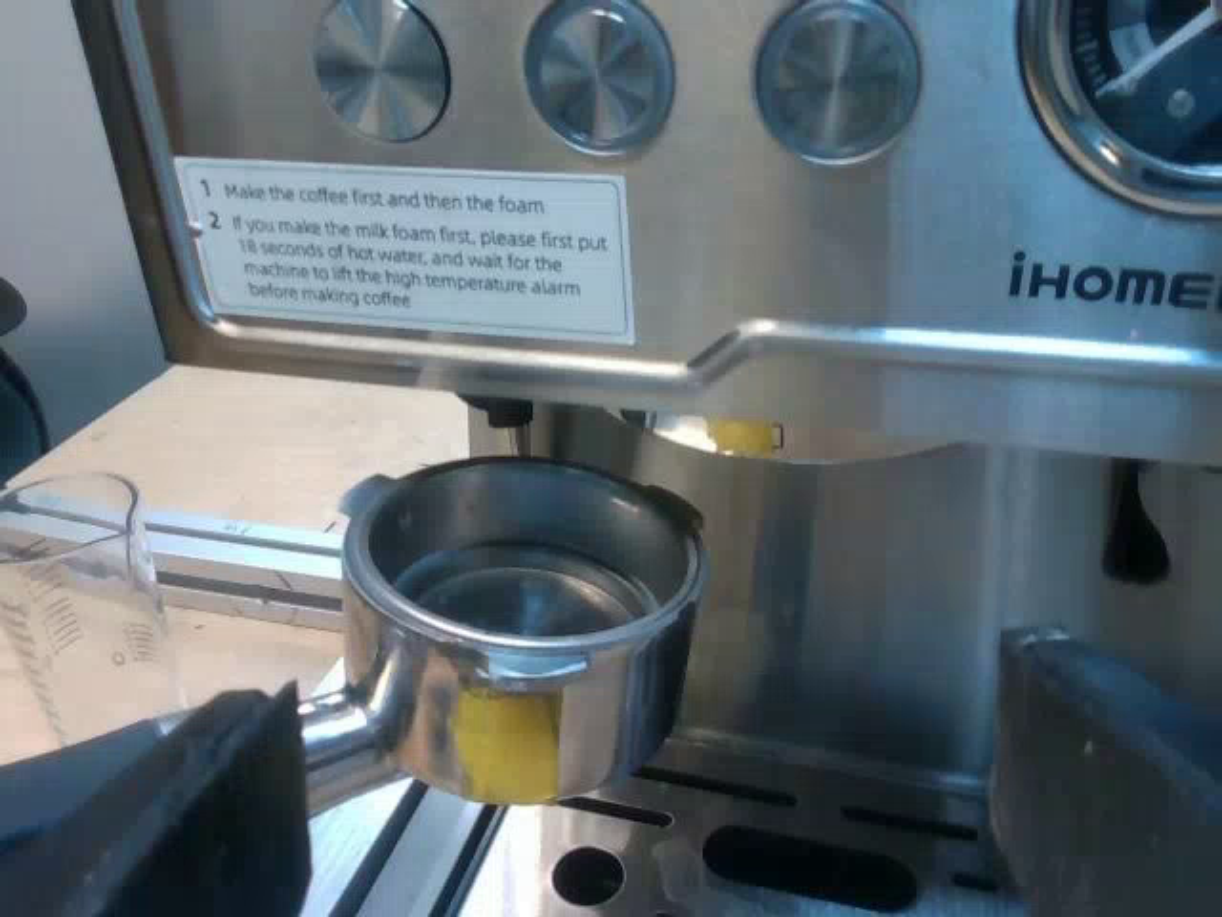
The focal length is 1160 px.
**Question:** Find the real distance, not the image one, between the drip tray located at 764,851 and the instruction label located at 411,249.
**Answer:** 8.2 inches

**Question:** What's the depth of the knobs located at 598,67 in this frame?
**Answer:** 5.9 inches

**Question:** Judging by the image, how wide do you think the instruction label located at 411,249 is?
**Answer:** 1.0 inches

